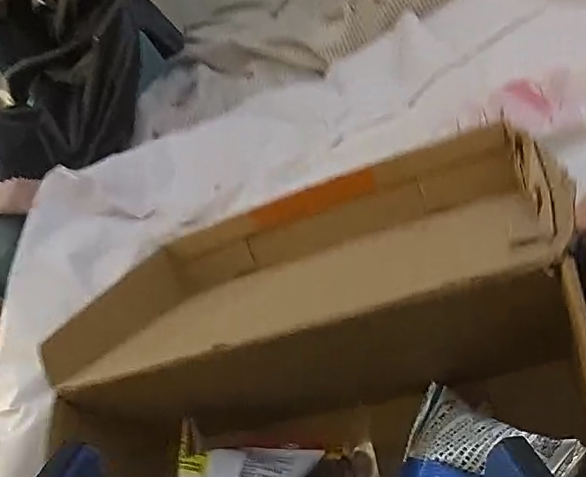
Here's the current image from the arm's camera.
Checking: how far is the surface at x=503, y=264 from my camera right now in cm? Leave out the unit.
20.1
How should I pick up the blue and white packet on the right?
Grip its crimped end gently, without squeezing the contents.
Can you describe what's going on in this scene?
An open cardboard box with its lid raised sits on a wrinkled white cloth with some pinkish-red marks. Inside it are a few shiny packets, including a blue and white one and one with yellow on it. Dark, crumpled material and some beige fabric lie in the background.
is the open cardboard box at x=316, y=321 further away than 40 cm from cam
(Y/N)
N
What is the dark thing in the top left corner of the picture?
It looks like a crumpled piece of black fabric or a black bag.
